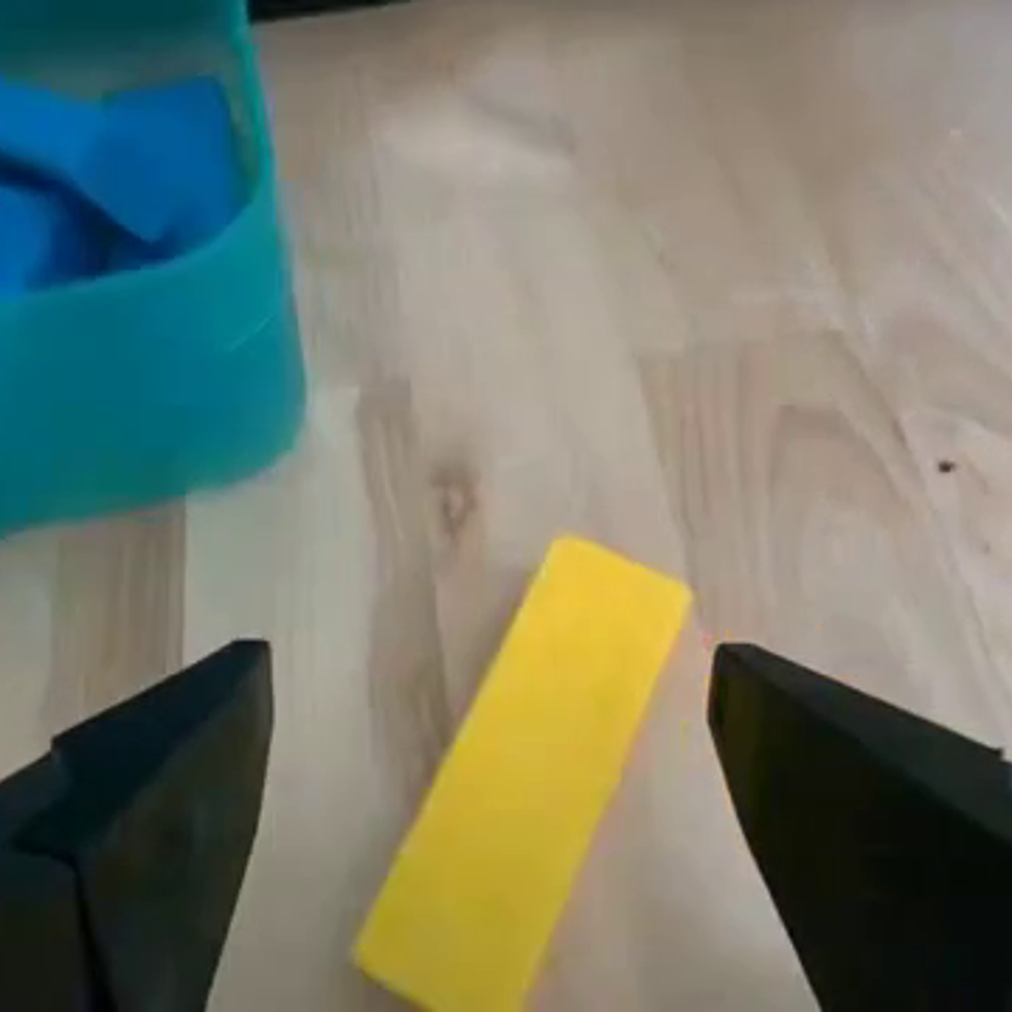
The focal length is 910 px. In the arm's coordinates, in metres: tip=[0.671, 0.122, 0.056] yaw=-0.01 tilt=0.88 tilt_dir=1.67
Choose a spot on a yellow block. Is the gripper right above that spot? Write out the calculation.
Yellow block: at (456, 929)
Going straight down, the gripper lands at: (515, 742)
Error right in the picture ≈ -0.010 m
Error up in the picture ≈ -0.026 m
Picture right, in the arm's axes = (cos(yaw), sin(yaw)) = (cos(-0.01), sin(-0.01)) = (1.000, -0.010)
Picture up, in the arm's axes = (-sin(yaw), cos(yaw)) = (0.010, 1.000)
Move = error right * picture right + error up * picture up = -0.010 * (1.000, -0.010) + (-0.026) * (0.010, 1.000) = (-0.010, -0.026) m
Target = tip + move = (0.671, 0.122) + (-0.010, -0.026) = (0.661, 0.096) m
Length of the move = sqrt((-0.010)^2 + (-0.026)^2) = 0.028 m
Lined up (within 0.02 m)? 0.028 >= 0.02, so no
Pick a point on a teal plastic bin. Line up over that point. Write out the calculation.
Teal plastic bin: at (88, 397)
Going straight down, the gripper lands at: (515, 742)
Error right in the picture ≈ -0.068 m
Error up in the picture ≈ 0.054 m
Picture right, in the arm's axes = (cos(yaw), sin(yaw)) = (cos(-0.01), sin(-0.01)) = (1.000, -0.010)
Picture up, in the arm's axes = (-sin(yaw), cos(yaw)) = (0.010, 1.000)
Move = error right * picture right + error up * picture up = -0.068 * (1.000, -0.010) + 0.054 * (0.010, 1.000) = (-0.067, 0.055) m
Target = tip + move = (0.671, 0.122) + (-0.067, 0.055) = (0.604, 0.177) m
Length of the move = sqrt((-0.067)^2 + 0.055^2) = 0.087 m
Lined up already (within 0.02 m)? 0.087 >= 0.02, so no
